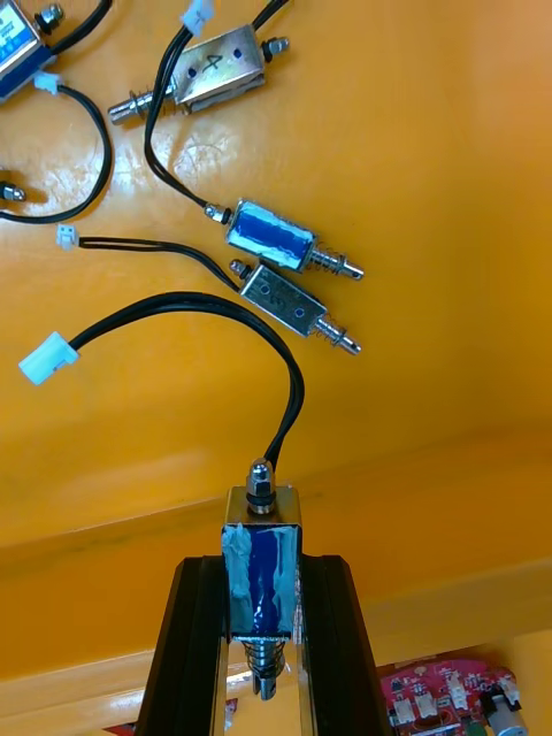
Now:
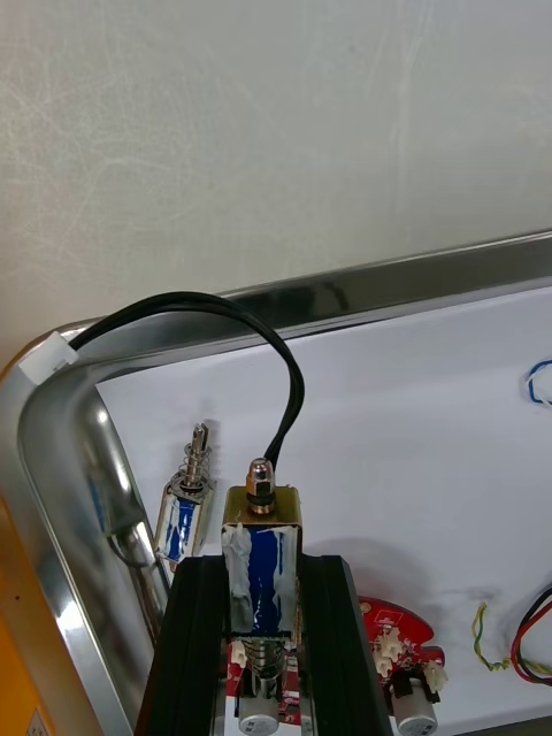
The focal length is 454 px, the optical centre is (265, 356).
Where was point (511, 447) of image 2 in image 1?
out of view
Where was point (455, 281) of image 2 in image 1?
out of view
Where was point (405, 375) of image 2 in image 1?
out of view
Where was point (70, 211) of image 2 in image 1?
out of view
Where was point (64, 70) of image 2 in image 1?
out of view
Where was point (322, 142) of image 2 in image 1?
out of view
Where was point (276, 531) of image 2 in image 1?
moved
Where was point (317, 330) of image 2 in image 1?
out of view
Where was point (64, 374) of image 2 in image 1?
out of view
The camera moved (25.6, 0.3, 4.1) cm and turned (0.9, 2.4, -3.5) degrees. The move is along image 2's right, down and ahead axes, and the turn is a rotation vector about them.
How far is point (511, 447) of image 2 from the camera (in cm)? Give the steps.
Match in image 1: out of view, so can't triangulate
Depth by eye ≈ 17.0 cm
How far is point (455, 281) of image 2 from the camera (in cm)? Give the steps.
Match in image 1: out of view, so can't triangulate
Depth by eye ≈ 12.2 cm
